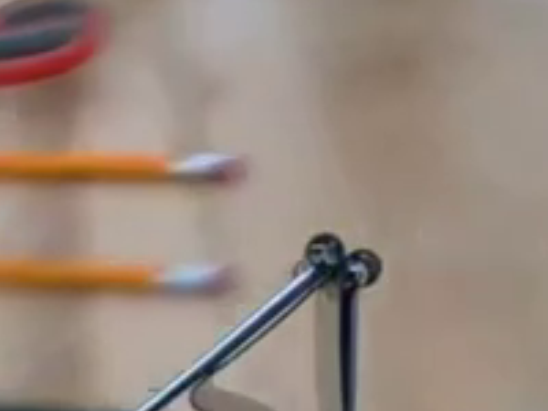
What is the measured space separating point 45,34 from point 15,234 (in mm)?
117

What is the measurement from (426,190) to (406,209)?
0.01 m

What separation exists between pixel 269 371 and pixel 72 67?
0.18 metres

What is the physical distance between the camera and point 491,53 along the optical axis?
0.37 meters

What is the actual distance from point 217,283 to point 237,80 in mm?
112

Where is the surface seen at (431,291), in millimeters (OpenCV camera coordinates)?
(49, 27, 279)

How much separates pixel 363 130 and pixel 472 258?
7.5cm

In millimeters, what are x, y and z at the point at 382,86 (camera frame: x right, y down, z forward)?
(42, -46, 359)

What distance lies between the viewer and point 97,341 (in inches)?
10.53

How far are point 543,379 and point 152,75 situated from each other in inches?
7.96

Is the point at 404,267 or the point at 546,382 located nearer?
the point at 546,382

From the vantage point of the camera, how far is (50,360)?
263mm

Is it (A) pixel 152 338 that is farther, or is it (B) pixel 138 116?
(B) pixel 138 116

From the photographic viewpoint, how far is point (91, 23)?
0.40 metres

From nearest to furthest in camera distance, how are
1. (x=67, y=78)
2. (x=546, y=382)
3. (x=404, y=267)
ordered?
(x=546, y=382) < (x=404, y=267) < (x=67, y=78)

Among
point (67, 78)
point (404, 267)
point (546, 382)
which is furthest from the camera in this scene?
point (67, 78)

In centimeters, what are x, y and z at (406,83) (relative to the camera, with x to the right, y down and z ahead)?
(5.2, -4.7, 36.0)

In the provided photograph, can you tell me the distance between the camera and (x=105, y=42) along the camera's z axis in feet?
1.28

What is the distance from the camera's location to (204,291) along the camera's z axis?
0.28 m

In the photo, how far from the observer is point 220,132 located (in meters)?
0.34

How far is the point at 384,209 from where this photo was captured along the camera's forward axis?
1.007ft

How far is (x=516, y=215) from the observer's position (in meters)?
0.30
